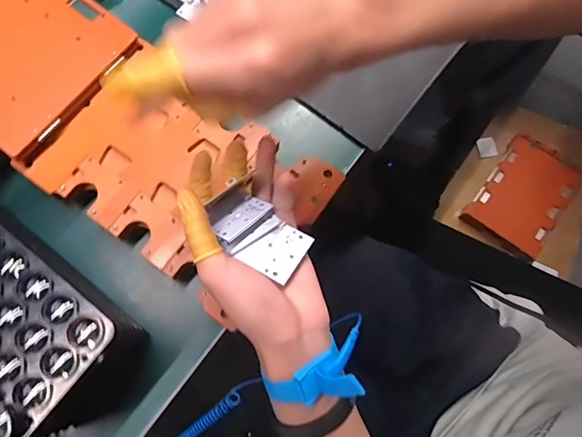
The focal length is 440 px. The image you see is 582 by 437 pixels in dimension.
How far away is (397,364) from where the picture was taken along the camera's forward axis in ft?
1.730

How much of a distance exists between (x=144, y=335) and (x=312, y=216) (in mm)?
182

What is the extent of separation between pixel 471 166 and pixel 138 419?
0.938 m

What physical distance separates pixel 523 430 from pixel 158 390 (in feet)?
1.124

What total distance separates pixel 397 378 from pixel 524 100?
126.2 centimetres

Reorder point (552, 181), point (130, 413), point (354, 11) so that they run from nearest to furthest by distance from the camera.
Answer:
point (354, 11) → point (130, 413) → point (552, 181)

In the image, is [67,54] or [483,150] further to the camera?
[483,150]

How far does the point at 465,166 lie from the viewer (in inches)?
42.21

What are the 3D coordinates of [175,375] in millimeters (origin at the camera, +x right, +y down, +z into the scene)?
(-103, 140, 388)

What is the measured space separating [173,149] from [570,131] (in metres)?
1.062

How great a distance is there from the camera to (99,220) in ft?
1.217

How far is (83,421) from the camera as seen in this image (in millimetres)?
355

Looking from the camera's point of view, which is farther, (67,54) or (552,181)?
(552,181)

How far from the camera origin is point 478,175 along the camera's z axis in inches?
41.48

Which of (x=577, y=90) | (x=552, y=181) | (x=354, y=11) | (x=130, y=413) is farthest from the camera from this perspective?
(x=577, y=90)

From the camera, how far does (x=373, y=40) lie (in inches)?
11.23

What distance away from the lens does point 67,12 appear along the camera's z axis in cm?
39.7

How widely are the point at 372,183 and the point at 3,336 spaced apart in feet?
2.492

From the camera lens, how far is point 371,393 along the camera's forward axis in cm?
52.0

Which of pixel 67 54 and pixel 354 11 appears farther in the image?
pixel 67 54

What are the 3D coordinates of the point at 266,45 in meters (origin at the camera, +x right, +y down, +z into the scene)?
(-0.013, -0.088, 0.224)

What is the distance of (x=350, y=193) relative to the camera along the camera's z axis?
3.018 ft

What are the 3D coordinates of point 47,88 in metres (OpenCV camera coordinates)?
(-0.217, -0.116, 0.379)
